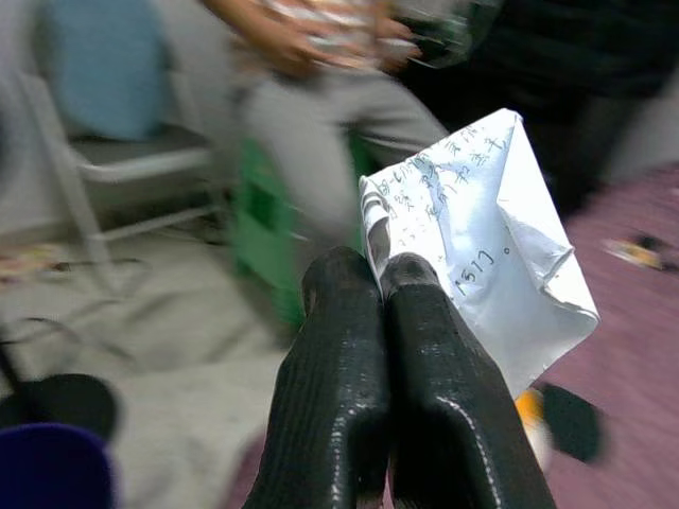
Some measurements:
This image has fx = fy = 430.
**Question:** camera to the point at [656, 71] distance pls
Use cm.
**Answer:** about 92.5 cm

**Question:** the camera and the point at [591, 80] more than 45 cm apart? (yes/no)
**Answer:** yes

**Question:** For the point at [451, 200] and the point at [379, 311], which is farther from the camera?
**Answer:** the point at [451, 200]

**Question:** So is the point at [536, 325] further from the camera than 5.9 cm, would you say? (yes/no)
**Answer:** yes

